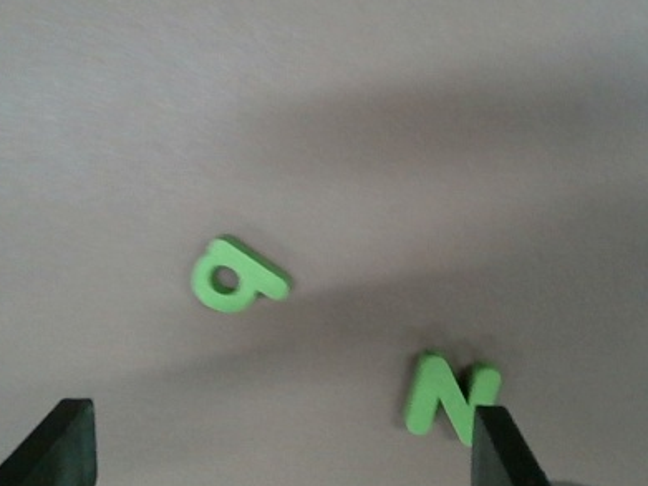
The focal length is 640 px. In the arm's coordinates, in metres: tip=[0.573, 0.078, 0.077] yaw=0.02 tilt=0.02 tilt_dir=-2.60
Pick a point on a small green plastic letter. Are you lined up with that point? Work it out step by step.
Small green plastic letter: pixel (262, 277)
Spot straight below the gripper: (302, 337)
Offset right in the picture ≈ -0.014 m
Offset up in the picture ≈ 0.024 m
Picture right, in the arm's axes = (cos(yaw), sin(yaw)) = (cos(0.02), sin(0.02)) = (1.000, 0.020)
Picture up, in the arm's axes = (-sin(yaw), cos(yaw)) = (-0.020, 1.000)
Move = offset right × picture right + offset up × picture up = -0.014 × (1.000, 0.020) + 0.024 × (-0.020, 1.000) = (-0.014, 0.024) m
Goal = tip + move = (0.573, 0.078) + (-0.014, 0.024) = (0.559, 0.102) m
Distance to move = √((-0.014)² + 0.024²) = 0.028 m
Lined up (within 0.02 m)? 0.028 ≥ 0.02, so no
